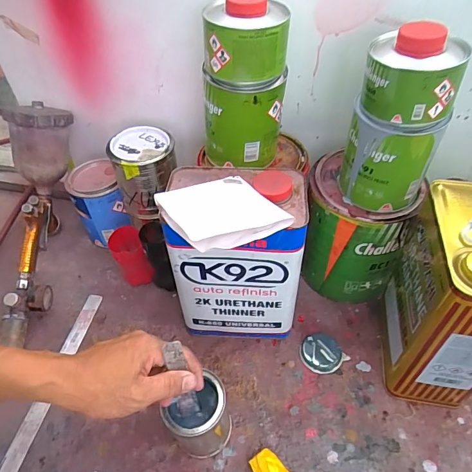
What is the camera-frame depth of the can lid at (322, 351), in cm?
56.6
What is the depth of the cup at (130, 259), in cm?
62.2
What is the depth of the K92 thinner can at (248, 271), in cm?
52.6
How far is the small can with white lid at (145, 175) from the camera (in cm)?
60.6
